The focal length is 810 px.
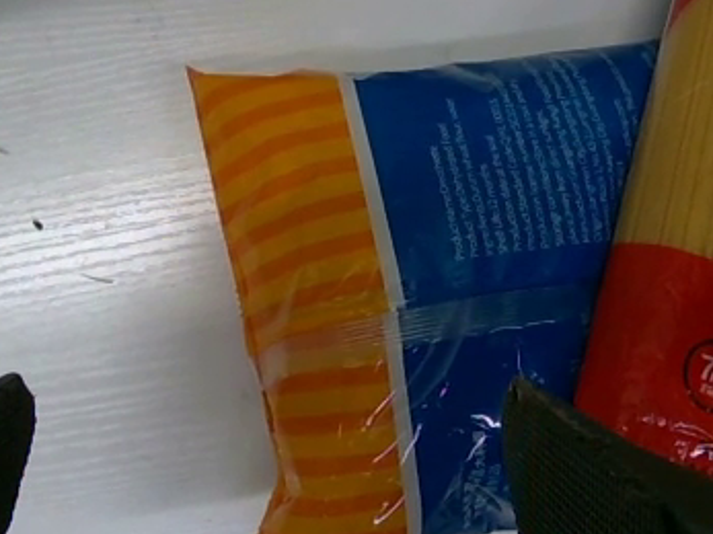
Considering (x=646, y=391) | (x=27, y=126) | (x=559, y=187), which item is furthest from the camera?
(x=27, y=126)

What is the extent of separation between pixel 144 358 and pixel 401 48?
0.149 meters

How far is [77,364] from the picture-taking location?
290 millimetres

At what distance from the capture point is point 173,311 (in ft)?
0.968

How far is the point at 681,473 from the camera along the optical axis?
0.098 meters

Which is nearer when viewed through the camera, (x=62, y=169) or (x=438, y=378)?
(x=438, y=378)

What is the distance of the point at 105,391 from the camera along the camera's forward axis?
0.959ft

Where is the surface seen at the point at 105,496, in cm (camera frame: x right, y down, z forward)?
(-9.4, 8.6, 29.3)

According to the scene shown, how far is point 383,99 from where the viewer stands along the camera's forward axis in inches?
10.23

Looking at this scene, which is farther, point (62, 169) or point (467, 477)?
point (62, 169)

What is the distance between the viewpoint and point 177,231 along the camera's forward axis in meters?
0.294

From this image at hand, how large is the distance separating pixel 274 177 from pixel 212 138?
3.1 cm

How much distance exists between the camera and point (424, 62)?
0.306 meters

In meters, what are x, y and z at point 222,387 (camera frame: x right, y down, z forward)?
(-0.050, 0.045, 0.299)

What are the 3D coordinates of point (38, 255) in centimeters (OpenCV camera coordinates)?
(-11.7, -0.4, 28.7)

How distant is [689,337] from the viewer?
23.4cm

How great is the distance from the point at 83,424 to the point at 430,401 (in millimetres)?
135

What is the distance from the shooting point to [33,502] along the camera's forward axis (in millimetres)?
290

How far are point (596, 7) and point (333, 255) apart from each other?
153 millimetres

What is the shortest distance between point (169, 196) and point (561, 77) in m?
0.142

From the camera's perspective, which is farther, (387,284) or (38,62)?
(38,62)

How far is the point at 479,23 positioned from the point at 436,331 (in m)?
0.131

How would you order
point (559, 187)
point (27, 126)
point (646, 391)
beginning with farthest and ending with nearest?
point (27, 126) → point (559, 187) → point (646, 391)
